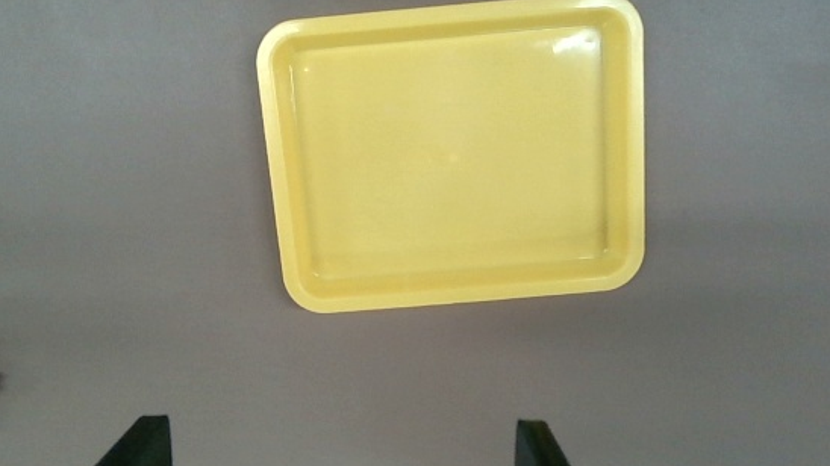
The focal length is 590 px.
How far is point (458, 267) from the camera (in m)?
0.566
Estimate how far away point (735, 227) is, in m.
0.552
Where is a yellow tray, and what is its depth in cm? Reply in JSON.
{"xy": [456, 147], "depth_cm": 54.3}
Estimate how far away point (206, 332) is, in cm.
58.2
